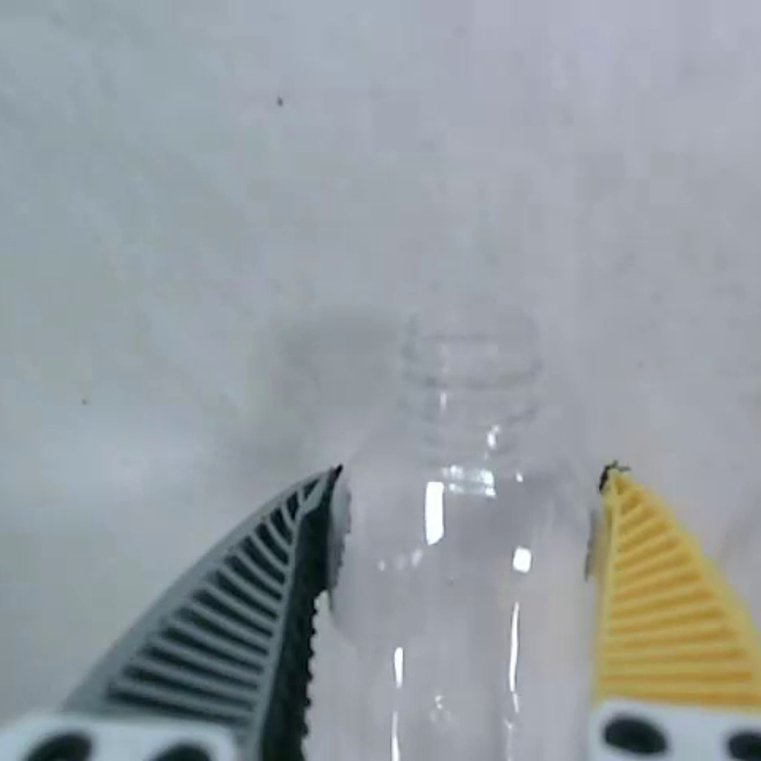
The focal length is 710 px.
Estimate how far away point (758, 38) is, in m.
0.110
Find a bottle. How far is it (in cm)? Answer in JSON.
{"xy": [438, 474], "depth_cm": 12.2}
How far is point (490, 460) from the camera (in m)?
0.124
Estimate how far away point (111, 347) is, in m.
0.126
